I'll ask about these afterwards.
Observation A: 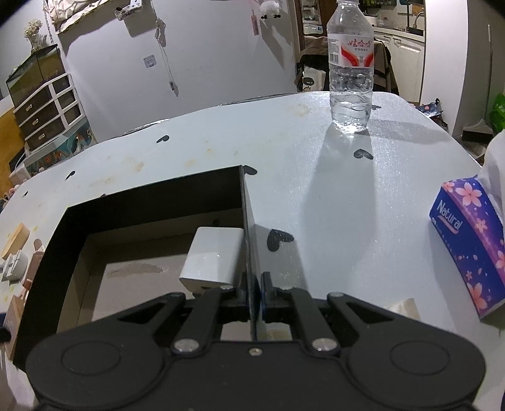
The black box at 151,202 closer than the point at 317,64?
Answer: Yep
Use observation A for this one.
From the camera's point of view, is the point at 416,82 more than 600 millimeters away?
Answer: Yep
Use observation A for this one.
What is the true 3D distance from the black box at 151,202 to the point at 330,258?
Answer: 163 millimeters
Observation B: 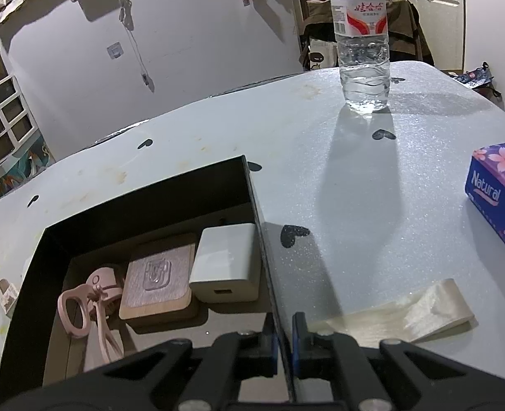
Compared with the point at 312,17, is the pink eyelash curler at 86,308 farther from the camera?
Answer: Nope
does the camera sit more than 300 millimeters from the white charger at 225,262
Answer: Nope
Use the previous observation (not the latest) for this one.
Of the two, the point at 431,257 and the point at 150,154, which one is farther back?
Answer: The point at 150,154
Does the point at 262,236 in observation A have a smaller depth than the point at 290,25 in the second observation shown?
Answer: Yep
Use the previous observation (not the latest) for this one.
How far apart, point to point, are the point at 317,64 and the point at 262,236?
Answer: 944 millimeters
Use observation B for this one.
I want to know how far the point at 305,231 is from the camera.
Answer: 242 millimeters
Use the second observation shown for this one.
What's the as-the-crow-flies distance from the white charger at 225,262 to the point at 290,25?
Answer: 1051 millimeters
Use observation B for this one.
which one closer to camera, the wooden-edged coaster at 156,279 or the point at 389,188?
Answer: The wooden-edged coaster at 156,279
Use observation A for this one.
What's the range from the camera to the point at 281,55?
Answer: 859 millimeters
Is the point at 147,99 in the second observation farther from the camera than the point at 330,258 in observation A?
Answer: Yep
